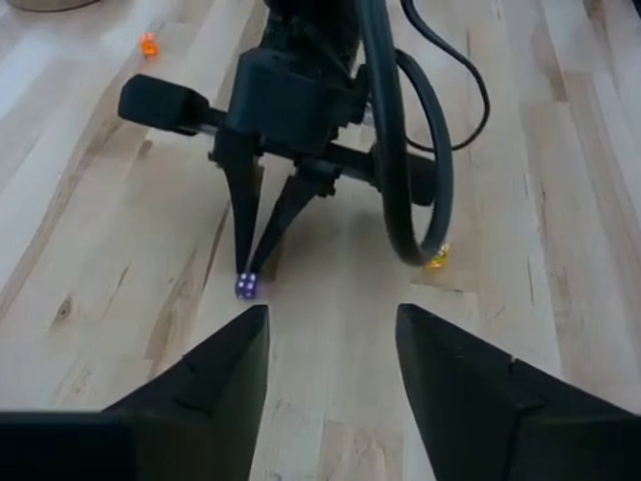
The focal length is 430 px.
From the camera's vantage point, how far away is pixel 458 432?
7.6cm

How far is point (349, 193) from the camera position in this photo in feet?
1.067

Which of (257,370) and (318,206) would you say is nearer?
(257,370)

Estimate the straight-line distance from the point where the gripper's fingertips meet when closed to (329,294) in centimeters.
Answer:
16.9

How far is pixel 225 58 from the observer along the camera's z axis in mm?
413

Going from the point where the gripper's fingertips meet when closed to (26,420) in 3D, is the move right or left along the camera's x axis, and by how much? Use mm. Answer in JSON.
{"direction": "left", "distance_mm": 28}

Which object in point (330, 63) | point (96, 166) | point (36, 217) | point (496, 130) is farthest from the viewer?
point (496, 130)

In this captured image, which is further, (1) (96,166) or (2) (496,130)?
(2) (496,130)

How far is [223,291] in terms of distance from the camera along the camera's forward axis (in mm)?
276

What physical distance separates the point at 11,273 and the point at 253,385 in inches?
10.79

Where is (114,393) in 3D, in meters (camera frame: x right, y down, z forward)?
(-0.117, 0.087, 0.238)

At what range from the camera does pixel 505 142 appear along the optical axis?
36.3cm

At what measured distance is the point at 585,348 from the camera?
26.6 centimetres

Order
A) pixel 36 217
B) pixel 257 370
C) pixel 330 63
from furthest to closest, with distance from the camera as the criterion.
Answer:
1. pixel 36 217
2. pixel 330 63
3. pixel 257 370

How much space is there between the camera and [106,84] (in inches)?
15.19

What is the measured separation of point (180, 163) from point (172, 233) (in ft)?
0.217

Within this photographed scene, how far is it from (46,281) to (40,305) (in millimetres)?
17

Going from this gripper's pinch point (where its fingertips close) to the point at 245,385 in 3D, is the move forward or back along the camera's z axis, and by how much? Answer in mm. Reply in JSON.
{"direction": "back", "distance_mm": 35}

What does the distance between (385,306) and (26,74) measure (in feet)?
1.288

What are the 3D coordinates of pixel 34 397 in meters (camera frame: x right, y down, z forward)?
(-0.163, 0.089, 0.234)

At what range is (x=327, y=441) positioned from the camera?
9.05 inches

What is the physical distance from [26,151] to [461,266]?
0.348 meters

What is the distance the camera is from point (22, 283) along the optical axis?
27.2 centimetres

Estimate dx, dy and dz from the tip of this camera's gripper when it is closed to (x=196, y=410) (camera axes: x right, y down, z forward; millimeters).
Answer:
(-20, 3, -53)

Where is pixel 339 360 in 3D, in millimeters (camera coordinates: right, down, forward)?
(11, 70, 255)

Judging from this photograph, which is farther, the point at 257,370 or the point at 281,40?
the point at 281,40

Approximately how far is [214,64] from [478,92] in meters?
0.246
